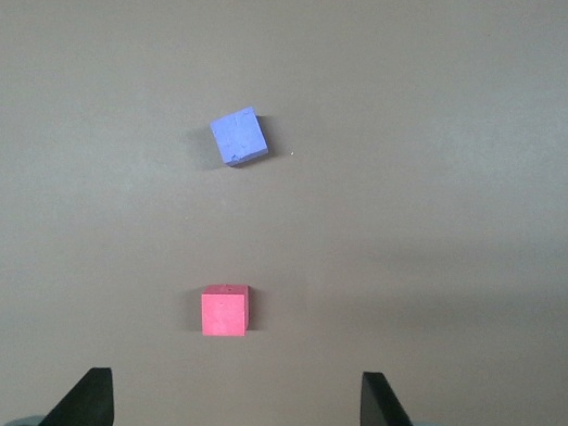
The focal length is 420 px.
- The purple-blue cube at 240,136: how wide?
- 6.2 cm
- I'm curious how wide the pinkish-red cube at 225,309 is.
- 6.6 cm
- Distance of the pinkish-red cube at 225,309 from the lens?
- 58.2 cm
